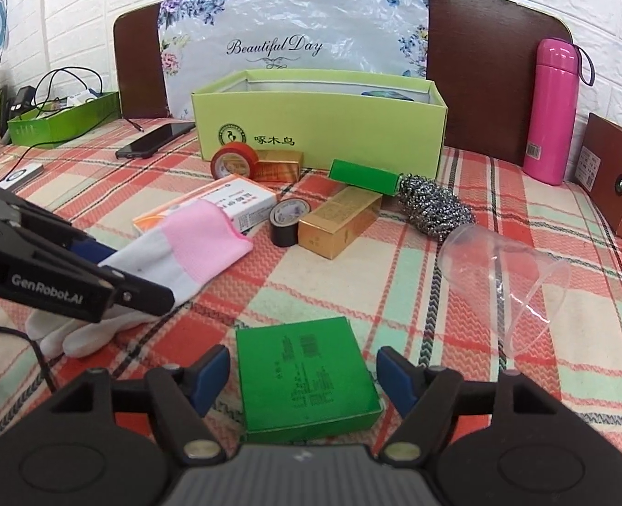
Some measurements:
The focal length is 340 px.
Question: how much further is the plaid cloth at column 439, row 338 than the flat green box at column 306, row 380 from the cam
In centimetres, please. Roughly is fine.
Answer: ~6 centimetres

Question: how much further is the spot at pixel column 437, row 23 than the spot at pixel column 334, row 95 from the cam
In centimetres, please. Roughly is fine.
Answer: ~6 centimetres

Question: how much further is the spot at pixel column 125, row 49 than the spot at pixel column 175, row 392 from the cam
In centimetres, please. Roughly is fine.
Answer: ~49 centimetres

